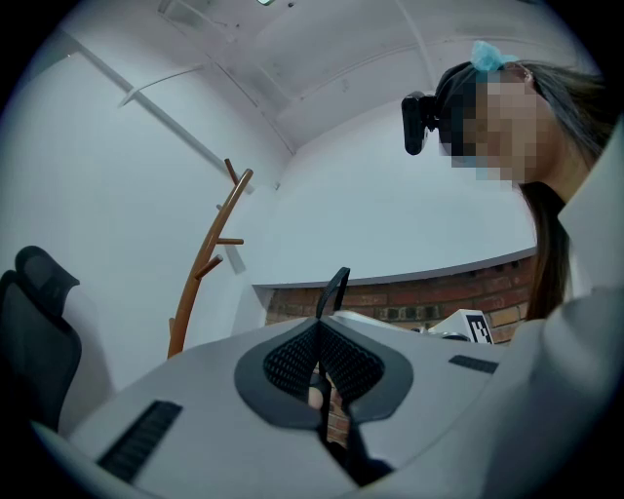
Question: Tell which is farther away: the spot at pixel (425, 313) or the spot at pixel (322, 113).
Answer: spot at pixel (322, 113)

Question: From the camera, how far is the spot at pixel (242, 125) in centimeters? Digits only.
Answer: 105.4

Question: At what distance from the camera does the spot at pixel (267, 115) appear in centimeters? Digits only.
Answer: 130.8

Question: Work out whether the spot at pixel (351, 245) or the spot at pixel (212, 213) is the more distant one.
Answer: spot at pixel (212, 213)

